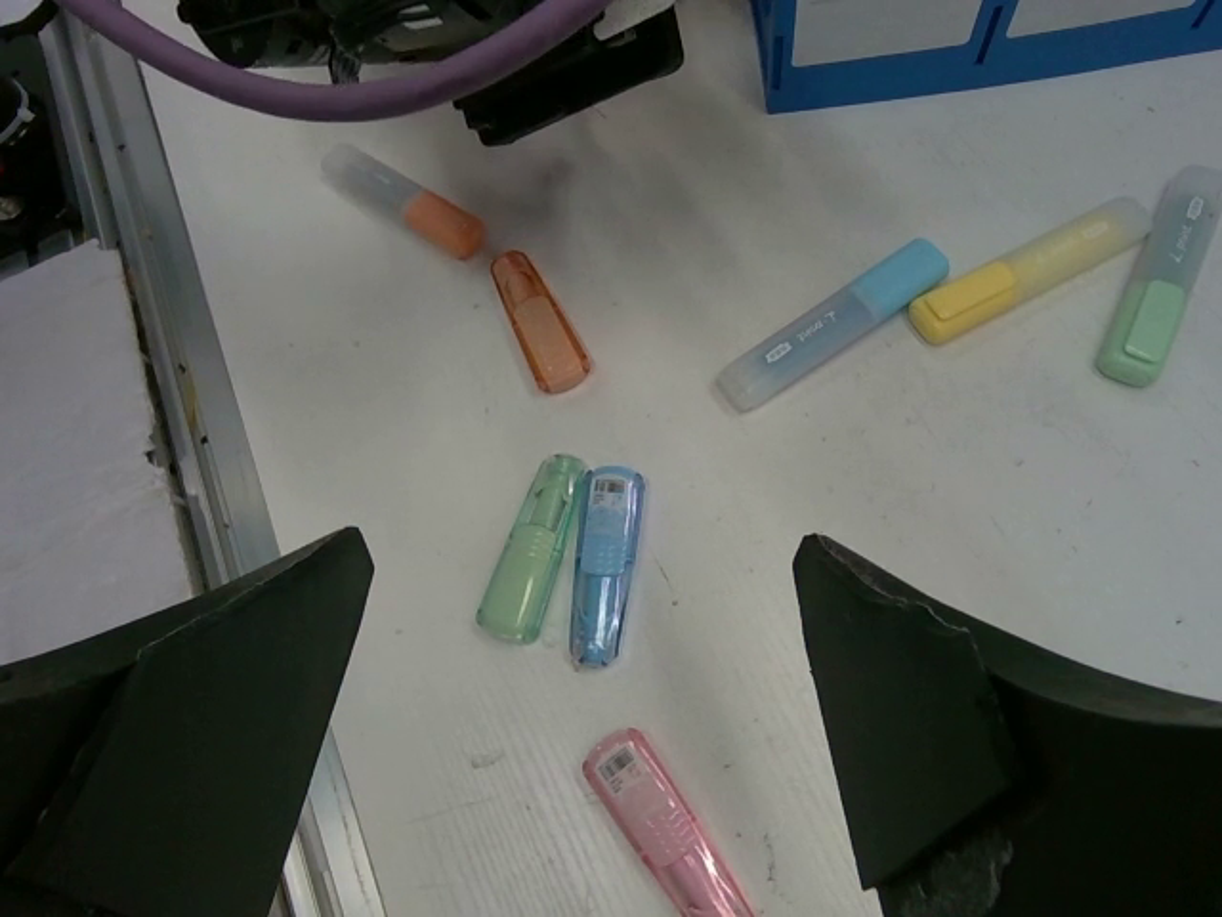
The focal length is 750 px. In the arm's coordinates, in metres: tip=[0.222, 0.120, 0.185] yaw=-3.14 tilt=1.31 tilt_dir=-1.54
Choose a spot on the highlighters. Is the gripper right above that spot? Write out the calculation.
Highlighters: at (611, 566)
Where the gripper would land: (644, 681)
Offset right in the picture: about -0.013 m
Offset up in the picture: about 0.044 m
Picture right, in the arm's axes = (cos(yaw), sin(yaw)) = (cos(-3.14), sin(-3.14)) = (-1.000, -0.002)
Picture up, in the arm's axes = (-sin(yaw), cos(yaw)) = (0.002, -1.000)
Move = offset right * picture right + offset up * picture up = -0.013 * (-1.000, -0.002) + 0.044 * (0.002, -1.000) = (0.013, -0.044) m
New position = tip + move = (0.222, 0.120) + (0.013, -0.044) = (0.235, 0.076) m
Distance to move = sqrt(0.013^2 + (-0.044)^2) = 0.046 m
Lined up (within 0.02 m)? 0.046 >= 0.02, so no
